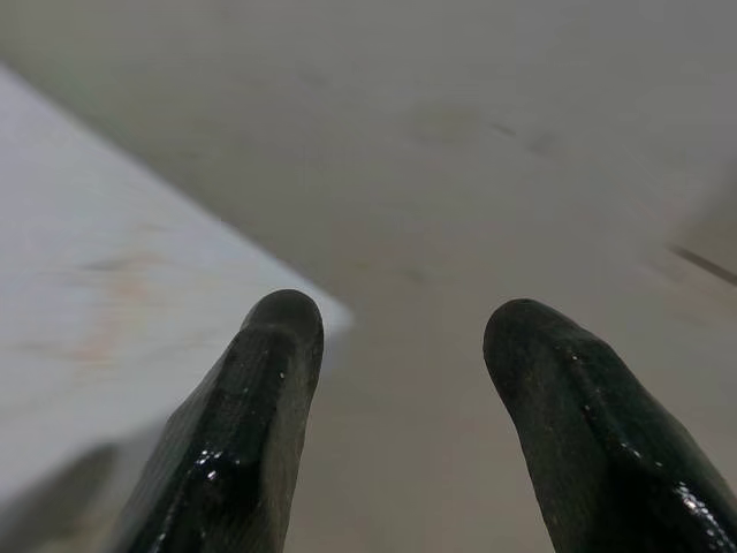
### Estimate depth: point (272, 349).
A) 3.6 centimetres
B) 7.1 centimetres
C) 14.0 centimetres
B) 7.1 centimetres

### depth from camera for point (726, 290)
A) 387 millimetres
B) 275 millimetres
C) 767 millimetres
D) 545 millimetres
A) 387 millimetres

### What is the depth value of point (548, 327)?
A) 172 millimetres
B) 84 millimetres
B) 84 millimetres

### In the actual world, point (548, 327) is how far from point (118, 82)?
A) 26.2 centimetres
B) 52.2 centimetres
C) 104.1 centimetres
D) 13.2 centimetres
C) 104.1 centimetres

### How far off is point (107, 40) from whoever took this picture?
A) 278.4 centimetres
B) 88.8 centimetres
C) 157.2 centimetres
B) 88.8 centimetres

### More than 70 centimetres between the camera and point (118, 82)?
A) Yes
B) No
A) Yes

